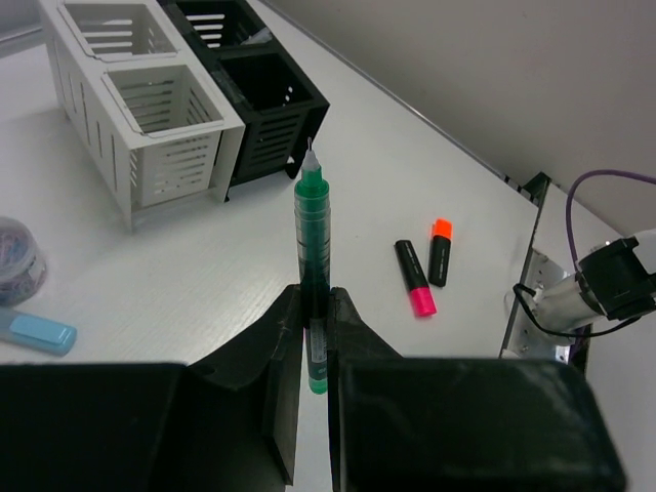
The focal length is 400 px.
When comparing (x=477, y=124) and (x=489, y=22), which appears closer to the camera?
(x=489, y=22)

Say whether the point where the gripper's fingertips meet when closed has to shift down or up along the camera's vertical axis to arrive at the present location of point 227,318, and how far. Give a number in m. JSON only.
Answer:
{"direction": "down", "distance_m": 0.052}

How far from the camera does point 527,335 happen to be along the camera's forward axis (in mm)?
536

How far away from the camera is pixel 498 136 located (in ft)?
2.478

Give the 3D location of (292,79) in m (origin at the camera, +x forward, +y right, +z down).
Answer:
(0.441, -0.042, -0.189)

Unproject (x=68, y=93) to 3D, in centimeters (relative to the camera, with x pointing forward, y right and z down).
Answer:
(40.0, -26.6, -15.9)

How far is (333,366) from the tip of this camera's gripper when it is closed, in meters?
0.072

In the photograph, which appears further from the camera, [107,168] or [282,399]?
[107,168]

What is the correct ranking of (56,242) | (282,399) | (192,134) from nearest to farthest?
1. (282,399)
2. (192,134)
3. (56,242)

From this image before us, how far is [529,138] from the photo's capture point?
733 mm

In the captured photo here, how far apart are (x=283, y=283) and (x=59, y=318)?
8.36 inches

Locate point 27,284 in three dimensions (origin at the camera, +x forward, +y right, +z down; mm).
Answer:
(335, -257, 28)

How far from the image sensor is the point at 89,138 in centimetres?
40.1

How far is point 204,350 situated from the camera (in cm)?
38.1

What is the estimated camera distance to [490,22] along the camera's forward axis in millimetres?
641

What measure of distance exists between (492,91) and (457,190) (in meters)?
0.210

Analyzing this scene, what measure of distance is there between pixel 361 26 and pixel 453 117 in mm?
243

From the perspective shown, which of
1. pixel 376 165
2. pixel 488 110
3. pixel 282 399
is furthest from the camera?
pixel 488 110

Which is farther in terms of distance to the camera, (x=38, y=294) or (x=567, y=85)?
(x=567, y=85)

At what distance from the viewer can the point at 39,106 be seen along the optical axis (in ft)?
1.461

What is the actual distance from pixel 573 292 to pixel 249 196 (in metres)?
0.429

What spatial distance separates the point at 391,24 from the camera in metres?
0.713

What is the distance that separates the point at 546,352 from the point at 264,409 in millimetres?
567

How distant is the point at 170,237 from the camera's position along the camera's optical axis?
0.427m

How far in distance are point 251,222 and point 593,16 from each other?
0.578m

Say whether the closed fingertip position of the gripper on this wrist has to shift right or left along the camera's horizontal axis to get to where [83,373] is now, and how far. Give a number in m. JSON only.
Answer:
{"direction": "left", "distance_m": 0.016}

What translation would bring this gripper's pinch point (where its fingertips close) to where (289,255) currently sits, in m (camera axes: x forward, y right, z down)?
(0.322, -0.043, -0.011)
